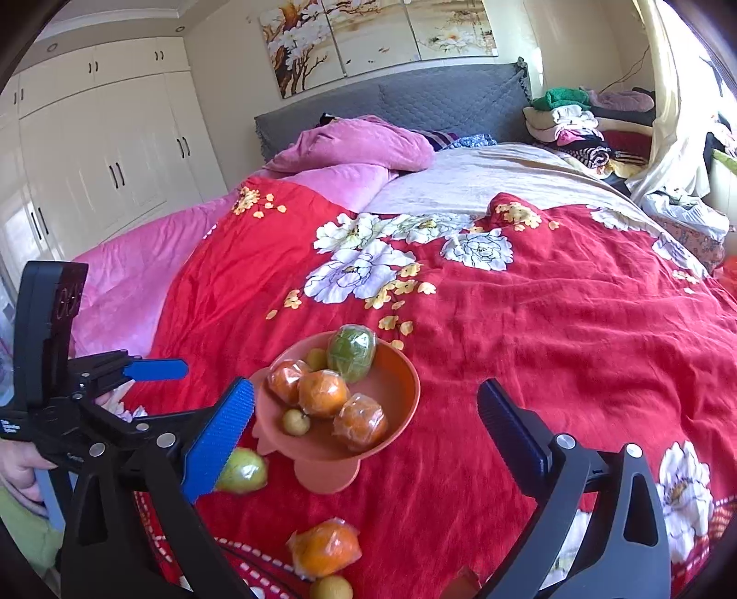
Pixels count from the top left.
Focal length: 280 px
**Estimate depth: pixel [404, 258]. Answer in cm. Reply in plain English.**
In this image, the depth of pixel [404, 258] is roughly 40.6 cm.

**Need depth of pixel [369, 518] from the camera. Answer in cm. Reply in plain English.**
From the viewpoint of this photo, pixel [369, 518] is 14.4 cm away.

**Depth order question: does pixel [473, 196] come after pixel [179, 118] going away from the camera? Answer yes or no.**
No

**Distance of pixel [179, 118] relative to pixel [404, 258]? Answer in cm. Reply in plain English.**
The estimated distance from pixel [179, 118] to pixel [404, 258] is 285.2 cm.

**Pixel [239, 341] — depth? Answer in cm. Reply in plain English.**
Along the camera's viewing axis, pixel [239, 341] is 32.7 cm out.

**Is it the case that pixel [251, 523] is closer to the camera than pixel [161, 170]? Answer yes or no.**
Yes

